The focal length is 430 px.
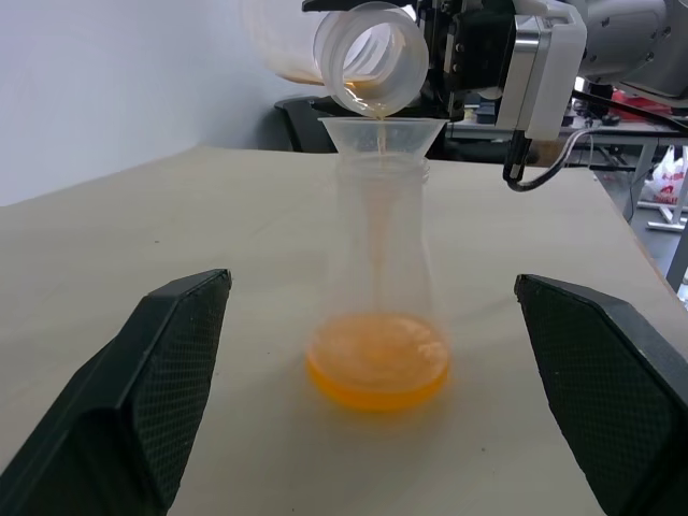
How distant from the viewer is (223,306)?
10.0 centimetres

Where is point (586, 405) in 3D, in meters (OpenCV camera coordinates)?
(0.042, 0.026, 0.073)

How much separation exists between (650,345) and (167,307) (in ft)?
0.254

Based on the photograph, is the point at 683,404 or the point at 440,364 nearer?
the point at 683,404

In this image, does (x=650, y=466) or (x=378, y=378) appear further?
(x=378, y=378)

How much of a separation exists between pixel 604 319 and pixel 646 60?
0.263 m

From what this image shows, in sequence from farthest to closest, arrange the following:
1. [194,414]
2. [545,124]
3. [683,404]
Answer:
[545,124]
[194,414]
[683,404]

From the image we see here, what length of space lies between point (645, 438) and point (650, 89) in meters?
0.280

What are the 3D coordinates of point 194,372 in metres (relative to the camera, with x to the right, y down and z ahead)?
(-0.027, 0.021, 0.077)

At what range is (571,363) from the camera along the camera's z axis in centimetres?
7.8

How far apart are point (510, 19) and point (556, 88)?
3.7cm

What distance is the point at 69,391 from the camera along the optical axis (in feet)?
0.189

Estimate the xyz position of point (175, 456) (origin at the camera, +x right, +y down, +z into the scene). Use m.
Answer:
(-0.028, 0.033, 0.069)

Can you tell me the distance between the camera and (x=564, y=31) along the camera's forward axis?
0.581 feet

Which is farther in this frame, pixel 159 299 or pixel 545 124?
pixel 545 124

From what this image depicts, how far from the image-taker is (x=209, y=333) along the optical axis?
3.42 inches

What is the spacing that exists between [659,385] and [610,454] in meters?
0.017

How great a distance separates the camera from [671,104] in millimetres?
260

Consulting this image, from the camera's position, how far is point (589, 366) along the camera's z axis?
73 millimetres

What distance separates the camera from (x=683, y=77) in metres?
0.248

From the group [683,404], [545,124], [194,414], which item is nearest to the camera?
[683,404]

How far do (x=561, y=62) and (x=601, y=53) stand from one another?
86 mm

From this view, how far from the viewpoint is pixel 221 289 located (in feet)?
0.320
